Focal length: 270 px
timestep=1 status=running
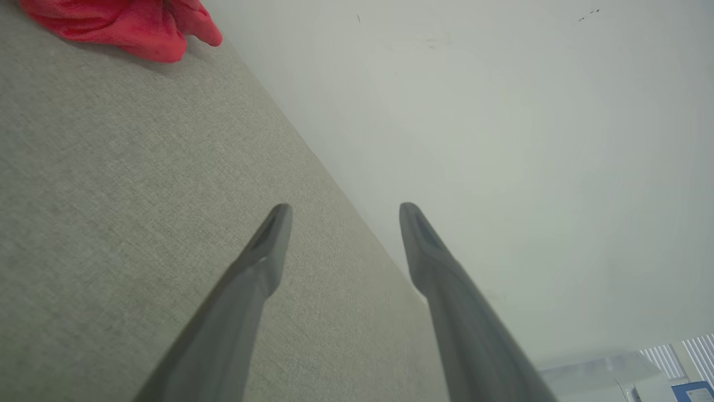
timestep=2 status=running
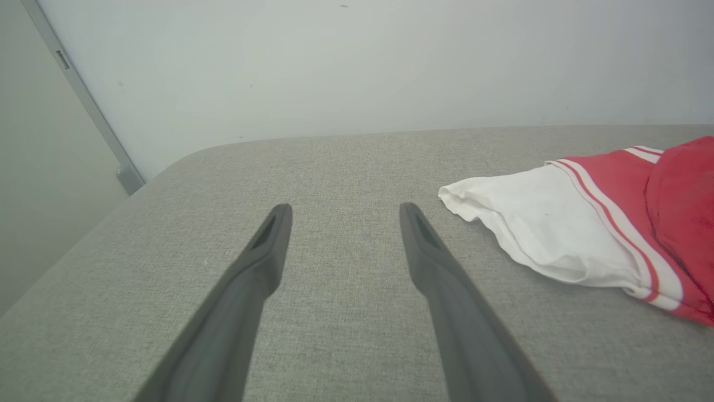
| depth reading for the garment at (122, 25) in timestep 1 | 18.9 centimetres |
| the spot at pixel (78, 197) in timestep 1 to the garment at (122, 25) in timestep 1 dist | 13.1 centimetres |
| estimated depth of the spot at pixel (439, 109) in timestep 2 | 54.0 centimetres |
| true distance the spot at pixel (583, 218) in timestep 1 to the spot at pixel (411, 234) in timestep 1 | 81.0 centimetres |
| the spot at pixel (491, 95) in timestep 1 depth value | 54.4 centimetres |
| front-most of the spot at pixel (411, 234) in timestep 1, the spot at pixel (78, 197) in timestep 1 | the spot at pixel (411, 234) in timestep 1 |
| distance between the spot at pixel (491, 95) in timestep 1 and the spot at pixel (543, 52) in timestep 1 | 11.4 centimetres |
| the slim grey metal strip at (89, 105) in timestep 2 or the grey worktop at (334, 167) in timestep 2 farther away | the slim grey metal strip |
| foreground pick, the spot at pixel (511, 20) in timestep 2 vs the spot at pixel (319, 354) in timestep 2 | the spot at pixel (319, 354) in timestep 2 |
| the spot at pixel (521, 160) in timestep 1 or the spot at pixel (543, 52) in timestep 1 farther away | the spot at pixel (521, 160) in timestep 1 |
